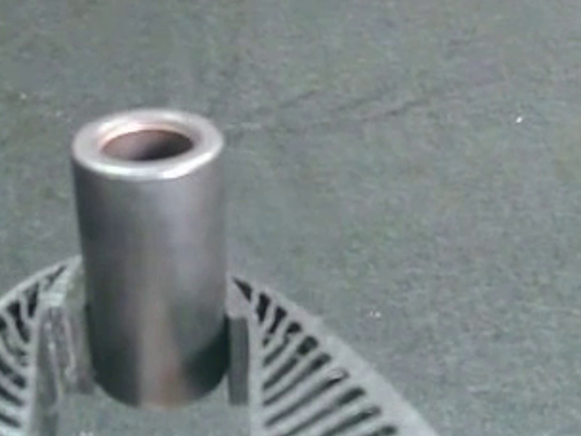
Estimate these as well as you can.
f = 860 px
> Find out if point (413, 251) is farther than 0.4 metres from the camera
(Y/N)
N
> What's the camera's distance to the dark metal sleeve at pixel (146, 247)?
0.110 metres
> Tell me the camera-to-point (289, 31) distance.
0.235 metres
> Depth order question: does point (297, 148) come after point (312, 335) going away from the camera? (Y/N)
Y
